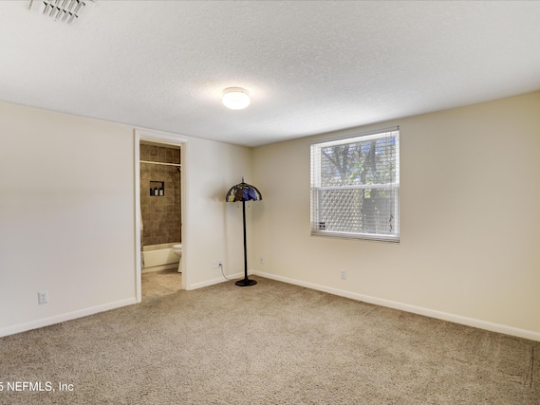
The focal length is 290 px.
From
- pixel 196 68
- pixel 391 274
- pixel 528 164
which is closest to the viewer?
pixel 196 68

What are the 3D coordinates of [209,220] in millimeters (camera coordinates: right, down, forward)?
(-964, 287, 4668)

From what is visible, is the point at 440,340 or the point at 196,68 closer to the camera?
the point at 196,68

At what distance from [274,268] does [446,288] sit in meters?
2.56

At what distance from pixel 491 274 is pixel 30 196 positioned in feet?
15.5

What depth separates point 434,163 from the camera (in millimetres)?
3231

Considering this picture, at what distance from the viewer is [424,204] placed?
3.30 m

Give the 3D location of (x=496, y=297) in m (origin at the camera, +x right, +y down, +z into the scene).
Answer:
(2.22, 0.93, 2.85)

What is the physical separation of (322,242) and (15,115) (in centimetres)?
387

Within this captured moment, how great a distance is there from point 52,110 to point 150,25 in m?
2.28

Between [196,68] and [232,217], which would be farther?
[232,217]

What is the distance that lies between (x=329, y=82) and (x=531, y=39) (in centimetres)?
129

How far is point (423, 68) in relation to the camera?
2188 millimetres

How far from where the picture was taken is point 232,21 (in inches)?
64.1

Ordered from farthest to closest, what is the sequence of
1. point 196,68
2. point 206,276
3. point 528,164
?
point 206,276, point 528,164, point 196,68

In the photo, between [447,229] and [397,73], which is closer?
[397,73]

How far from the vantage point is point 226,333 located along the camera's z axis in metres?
2.93

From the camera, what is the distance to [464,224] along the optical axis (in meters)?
3.03

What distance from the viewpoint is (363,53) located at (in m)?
1.97

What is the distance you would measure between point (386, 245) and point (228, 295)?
2.22 m

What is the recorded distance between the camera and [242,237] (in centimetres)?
516

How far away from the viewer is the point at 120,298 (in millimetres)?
3707

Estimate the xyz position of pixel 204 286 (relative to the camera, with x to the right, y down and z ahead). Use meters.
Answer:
(-1.00, 1.30, 4.51)
